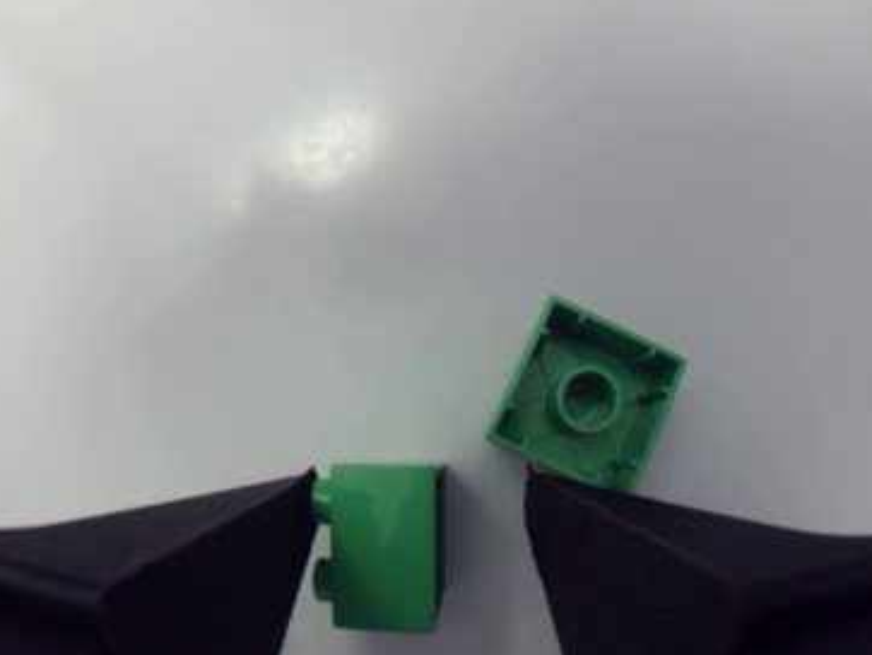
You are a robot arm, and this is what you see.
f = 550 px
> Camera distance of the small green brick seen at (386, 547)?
roughly 96 millimetres
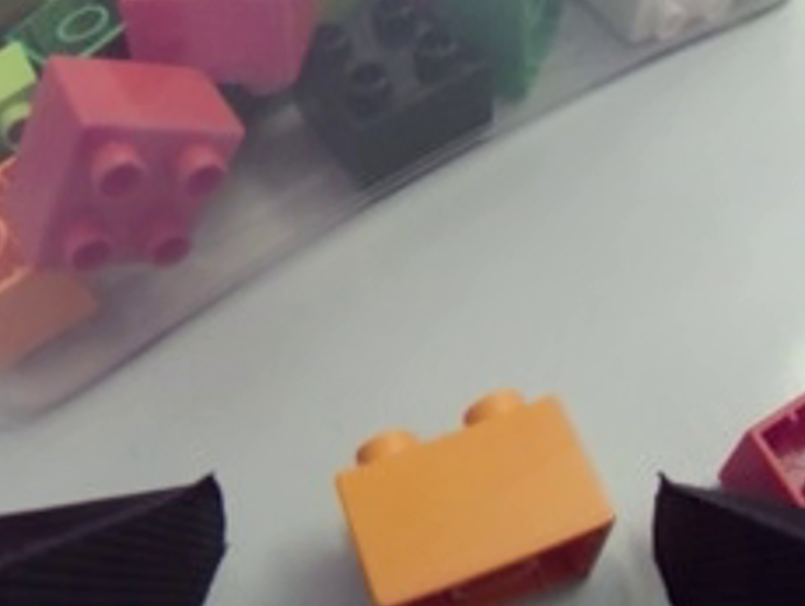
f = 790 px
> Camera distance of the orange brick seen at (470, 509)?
roughly 96 millimetres
